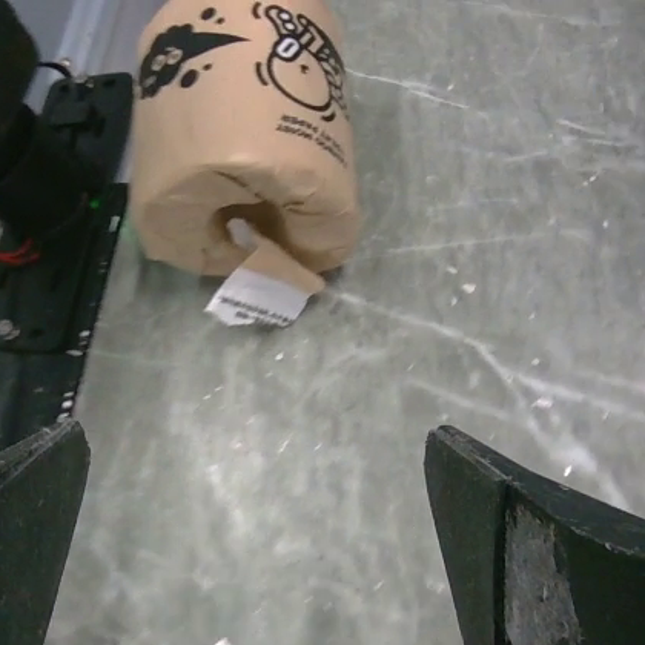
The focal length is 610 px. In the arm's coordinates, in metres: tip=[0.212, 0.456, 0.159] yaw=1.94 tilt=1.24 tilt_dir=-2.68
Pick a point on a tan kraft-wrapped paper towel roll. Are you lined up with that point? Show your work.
Tan kraft-wrapped paper towel roll: at (241, 114)
Going straight down, the gripper lands at: (359, 501)
Error right in the image ≈ -0.027 m
Error up in the image ≈ 0.148 m
Image right, in the arm's axes = (cos(yaw), sin(yaw)) = (cos(1.94), sin(1.94)) = (-0.361, 0.933)
Image up, in the arm's axes = (-sin(yaw), cos(yaw)) = (-0.933, -0.361)
Move = error right · image right + error up · image up = -0.027 · (-0.361, 0.933) + 0.148 · (-0.933, -0.361) = (-0.128, -0.079) m
New position = tip + move = (0.212, 0.456) + (-0.128, -0.079) = (0.084, 0.377) m
Length of the move = √((-0.128)² + (-0.079)²) = 0.150 m
Lined up (within 0.02 m)? 0.150 ≥ 0.02, so no
